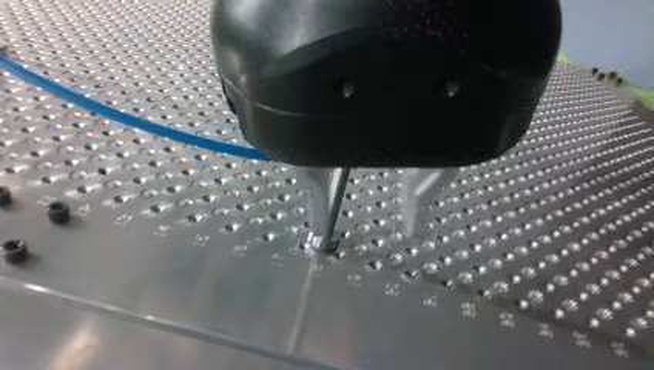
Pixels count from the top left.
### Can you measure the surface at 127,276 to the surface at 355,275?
10.8 cm

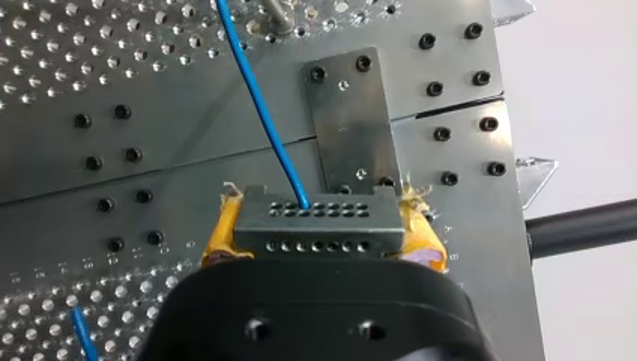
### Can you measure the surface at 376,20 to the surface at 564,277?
23.6 cm

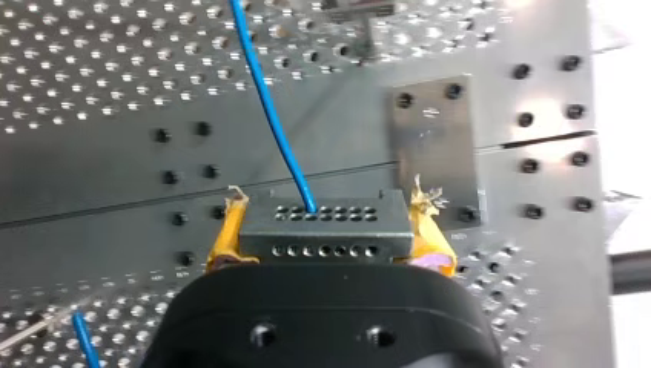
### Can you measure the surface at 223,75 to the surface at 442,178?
16.6 cm

